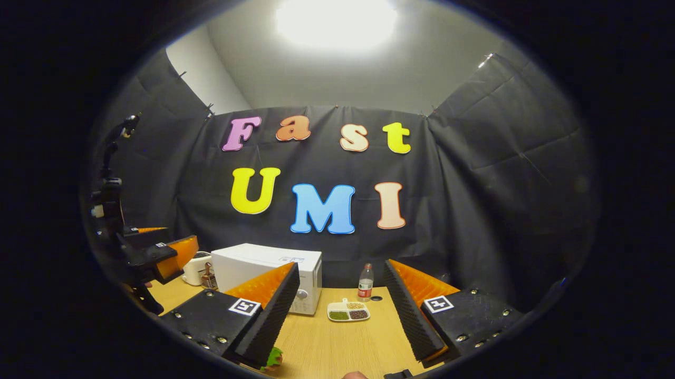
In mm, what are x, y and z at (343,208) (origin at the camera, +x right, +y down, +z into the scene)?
(23, 92, 927)

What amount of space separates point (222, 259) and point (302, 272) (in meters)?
0.32

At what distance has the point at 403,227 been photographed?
35.34 inches

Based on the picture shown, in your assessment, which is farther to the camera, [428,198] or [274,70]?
[274,70]

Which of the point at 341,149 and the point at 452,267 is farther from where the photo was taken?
the point at 341,149

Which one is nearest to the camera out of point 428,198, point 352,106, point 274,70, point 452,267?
point 452,267

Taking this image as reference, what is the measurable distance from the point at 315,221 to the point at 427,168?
785 millimetres

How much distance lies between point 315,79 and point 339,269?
2.68 metres

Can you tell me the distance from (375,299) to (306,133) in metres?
1.15

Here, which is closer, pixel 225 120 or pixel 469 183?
pixel 469 183

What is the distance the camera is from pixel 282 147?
40.11 inches

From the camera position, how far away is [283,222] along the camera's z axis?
88.9 cm

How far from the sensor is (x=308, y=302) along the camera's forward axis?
0.46 m

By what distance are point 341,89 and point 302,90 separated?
611 millimetres

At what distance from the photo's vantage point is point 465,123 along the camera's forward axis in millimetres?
728

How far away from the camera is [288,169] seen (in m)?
0.98

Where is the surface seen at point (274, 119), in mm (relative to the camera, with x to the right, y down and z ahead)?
(-482, -625, 1081)

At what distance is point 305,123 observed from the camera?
3.555ft

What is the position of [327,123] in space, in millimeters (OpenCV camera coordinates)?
(-86, -552, 1092)

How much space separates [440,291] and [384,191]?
2.968 feet

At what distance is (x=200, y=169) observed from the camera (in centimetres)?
88.6

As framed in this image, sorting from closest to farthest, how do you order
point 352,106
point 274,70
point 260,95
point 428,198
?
point 428,198, point 352,106, point 274,70, point 260,95

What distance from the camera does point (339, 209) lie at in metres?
0.92
